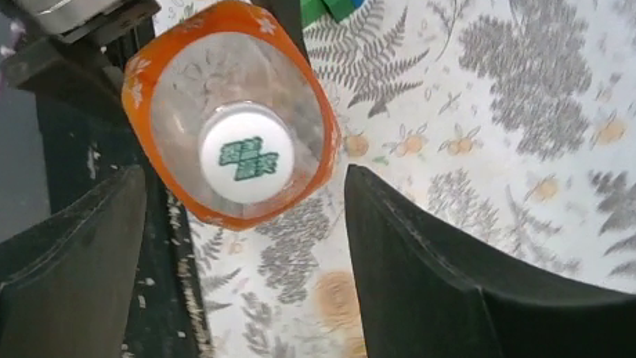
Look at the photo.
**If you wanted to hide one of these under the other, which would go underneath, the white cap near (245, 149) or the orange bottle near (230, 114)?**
the white cap

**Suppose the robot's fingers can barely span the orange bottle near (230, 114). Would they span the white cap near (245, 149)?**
yes

